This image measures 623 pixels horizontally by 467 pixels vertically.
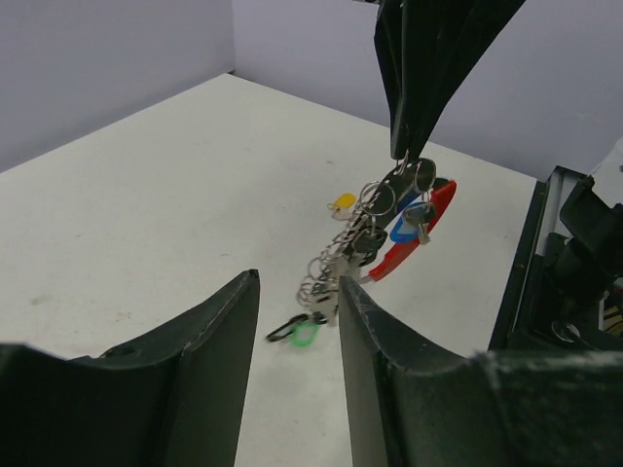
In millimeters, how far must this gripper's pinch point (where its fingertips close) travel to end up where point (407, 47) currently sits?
119

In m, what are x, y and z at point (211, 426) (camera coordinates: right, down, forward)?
(-0.022, 0.042, 0.084)

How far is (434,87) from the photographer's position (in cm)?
18.8

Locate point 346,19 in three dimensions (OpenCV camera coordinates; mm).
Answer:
(70, -419, 730)

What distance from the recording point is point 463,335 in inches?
16.72

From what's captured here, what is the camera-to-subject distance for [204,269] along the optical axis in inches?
18.20

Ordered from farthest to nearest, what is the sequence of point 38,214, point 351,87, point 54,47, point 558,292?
point 351,87 > point 54,47 > point 38,214 > point 558,292

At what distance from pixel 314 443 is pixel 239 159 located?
0.449 meters

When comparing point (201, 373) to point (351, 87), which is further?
point (351, 87)

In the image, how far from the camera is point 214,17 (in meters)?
0.813

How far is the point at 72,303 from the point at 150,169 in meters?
0.254

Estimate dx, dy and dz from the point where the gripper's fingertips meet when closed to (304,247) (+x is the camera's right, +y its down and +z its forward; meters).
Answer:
(-0.002, -0.004, 0.352)

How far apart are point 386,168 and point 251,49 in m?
0.475

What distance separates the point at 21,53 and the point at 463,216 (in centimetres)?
68.8

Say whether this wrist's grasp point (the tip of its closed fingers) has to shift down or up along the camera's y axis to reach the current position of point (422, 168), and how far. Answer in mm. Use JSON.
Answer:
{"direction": "up", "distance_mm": 60}

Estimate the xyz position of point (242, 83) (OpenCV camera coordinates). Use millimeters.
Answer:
(-148, -345, 849)

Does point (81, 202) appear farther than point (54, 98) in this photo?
No

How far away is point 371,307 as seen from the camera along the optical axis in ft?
0.348

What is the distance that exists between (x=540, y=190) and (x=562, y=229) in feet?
0.345

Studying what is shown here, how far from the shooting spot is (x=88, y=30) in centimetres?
60.6

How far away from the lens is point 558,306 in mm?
452

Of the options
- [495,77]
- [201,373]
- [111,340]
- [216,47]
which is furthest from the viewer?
[216,47]

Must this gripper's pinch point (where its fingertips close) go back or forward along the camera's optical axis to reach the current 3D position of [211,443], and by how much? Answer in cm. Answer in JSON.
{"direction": "back", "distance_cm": 6.5}

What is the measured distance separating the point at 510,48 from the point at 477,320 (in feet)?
1.523

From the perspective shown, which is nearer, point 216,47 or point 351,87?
point 351,87

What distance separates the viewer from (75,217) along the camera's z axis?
508mm

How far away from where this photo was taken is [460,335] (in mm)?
424
